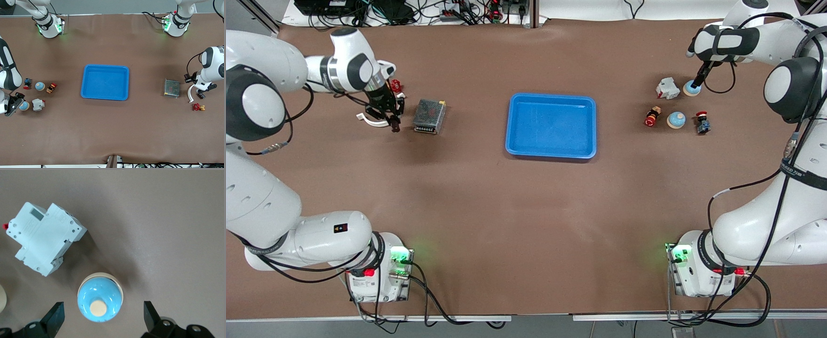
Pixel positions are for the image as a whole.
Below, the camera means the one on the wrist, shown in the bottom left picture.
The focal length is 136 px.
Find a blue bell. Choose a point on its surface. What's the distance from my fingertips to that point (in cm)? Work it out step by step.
Where the fingertips would meet: at (103, 303), depth ~ 16.4 cm
Blue bell: at (99, 301), depth ~ 15.9 cm
Ahead = object depth - fingertip depth = 15.9 - 16.4 = -0.5 cm
Right of the fingertips ~ -0.4 cm
Down from the fingertips ~ -0.4 cm
Straight-line distance = sqrt(ahead**2 + right**2 + down**2) = sqrt((-0.5)**2 + (-0.4)**2 + (-0.4)**2) = 0.8 cm
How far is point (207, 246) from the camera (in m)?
0.191
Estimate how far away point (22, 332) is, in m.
0.098
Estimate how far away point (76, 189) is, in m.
0.177
